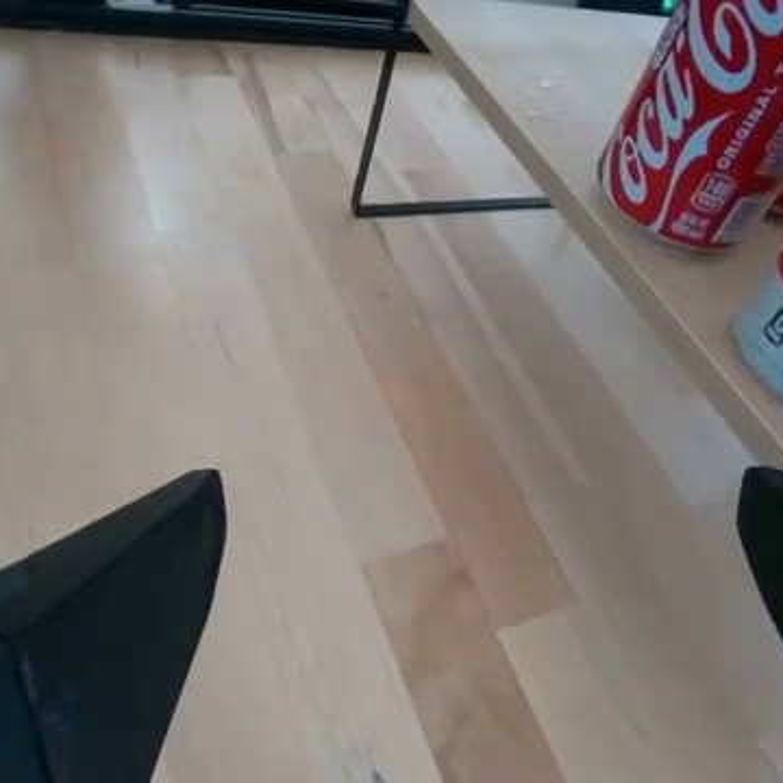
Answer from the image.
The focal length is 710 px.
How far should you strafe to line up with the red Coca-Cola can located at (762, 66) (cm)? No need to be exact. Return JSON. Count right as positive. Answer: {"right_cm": 10}
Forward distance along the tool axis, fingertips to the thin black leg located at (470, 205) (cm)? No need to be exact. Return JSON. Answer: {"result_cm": 44}
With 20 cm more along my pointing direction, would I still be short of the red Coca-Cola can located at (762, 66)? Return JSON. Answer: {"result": false}
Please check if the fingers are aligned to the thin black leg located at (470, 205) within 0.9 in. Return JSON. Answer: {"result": false}
